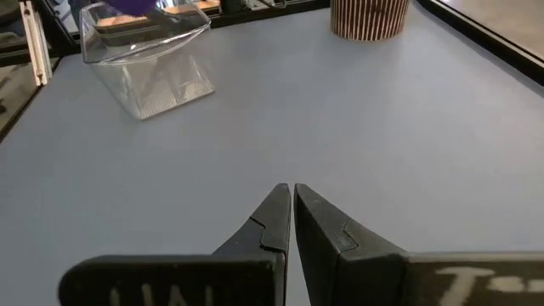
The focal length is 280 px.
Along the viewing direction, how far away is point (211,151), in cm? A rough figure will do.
About 32 cm from the camera.
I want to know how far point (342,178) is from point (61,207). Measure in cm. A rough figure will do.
29 cm or so.
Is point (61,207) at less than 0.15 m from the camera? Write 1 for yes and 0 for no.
0
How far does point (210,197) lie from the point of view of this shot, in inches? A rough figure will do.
About 11 in.
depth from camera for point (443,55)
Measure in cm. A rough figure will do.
Roughly 40 cm from the viewpoint.
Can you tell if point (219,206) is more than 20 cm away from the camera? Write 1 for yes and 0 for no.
1
